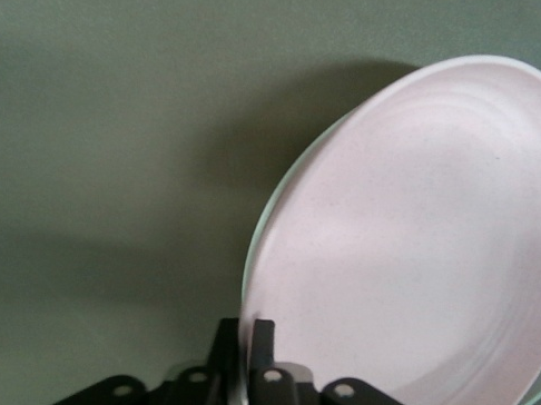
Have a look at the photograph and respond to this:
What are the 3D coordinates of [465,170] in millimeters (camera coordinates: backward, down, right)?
(-189, -14, 86)

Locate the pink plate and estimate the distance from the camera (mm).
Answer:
[436,250], 201 mm

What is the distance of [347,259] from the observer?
0.185 metres

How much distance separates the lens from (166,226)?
199 millimetres

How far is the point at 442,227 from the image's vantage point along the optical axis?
19.8 centimetres

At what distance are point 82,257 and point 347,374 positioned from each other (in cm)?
13.2

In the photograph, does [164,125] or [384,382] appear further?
[384,382]

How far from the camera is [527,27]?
0.653 feet

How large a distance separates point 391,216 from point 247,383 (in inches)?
3.81

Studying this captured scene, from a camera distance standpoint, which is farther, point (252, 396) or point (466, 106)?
point (466, 106)

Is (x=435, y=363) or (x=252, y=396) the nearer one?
(x=252, y=396)

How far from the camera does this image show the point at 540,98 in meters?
0.172

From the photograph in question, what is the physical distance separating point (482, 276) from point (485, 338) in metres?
0.035

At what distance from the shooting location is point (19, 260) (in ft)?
0.634

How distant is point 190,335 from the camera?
0.218 m

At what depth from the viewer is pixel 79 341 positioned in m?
0.209

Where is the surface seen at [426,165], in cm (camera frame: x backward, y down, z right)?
(-18.3, -1.6, 6.7)

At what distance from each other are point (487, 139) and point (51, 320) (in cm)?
21.4
